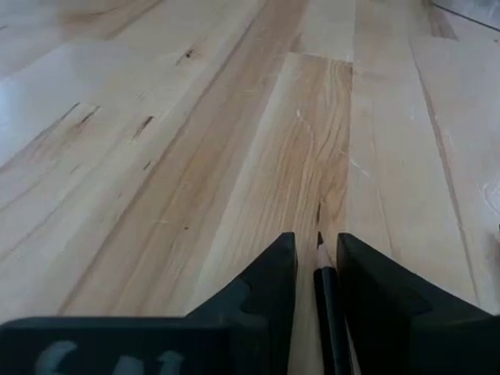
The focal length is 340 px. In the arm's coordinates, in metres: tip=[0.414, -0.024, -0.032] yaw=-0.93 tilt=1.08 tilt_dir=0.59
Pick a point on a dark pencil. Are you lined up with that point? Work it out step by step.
Dark pencil: pixel (325, 297)
Spot straight below the gripper: (310, 257)
Gap right in the picture ≈ 0.004 m
Gap up in the picture ≈ -0.015 m
Picture right, in the arm's axes = (cos(yaw), sin(yaw)) = (cos(-0.93), sin(-0.93)) = (0.598, -0.802)
Picture up, in the arm's axes = (-sin(yaw), cos(yaw)) = (0.802, 0.598)
Move = gap right × picture right + gap up × picture up = 0.004 × (0.598, -0.802) + (-0.015) × (0.802, 0.598) = (-0.010, -0.012) m
Target = tip + move = (0.414, -0.024) + (-0.010, -0.012) = (0.404, -0.036) m
Length of the move = √((-0.010)² + (-0.012)²) = 0.016 m
Lined up (within 0.02 m)? 0.016 < 0.02, so yes
